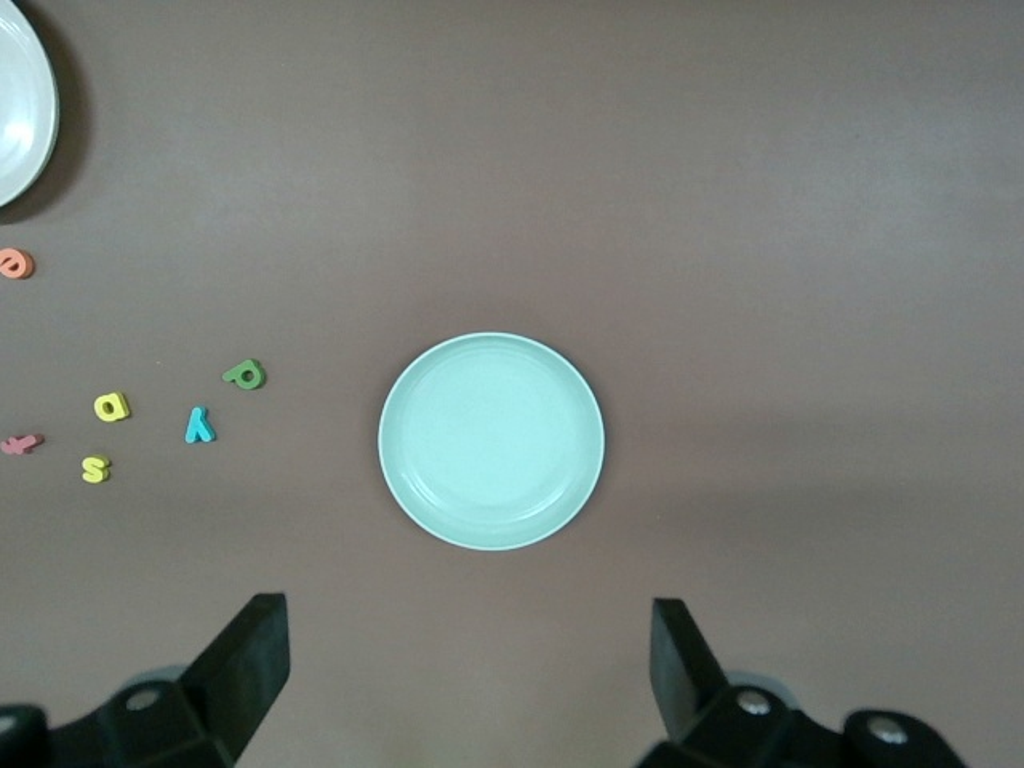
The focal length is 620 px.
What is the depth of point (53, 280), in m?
0.546
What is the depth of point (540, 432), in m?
0.565
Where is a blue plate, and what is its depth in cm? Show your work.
Location: (492, 431)
Edges: (380, 441), (604, 441)
Size in pixels = 604 - 380 = 224 px
Physical size: about 19.8 cm
Depth = focal length * physical size / size in pixels = 620 * 19.8 / 224 = 54.8 cm
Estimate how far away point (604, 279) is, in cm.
54.4
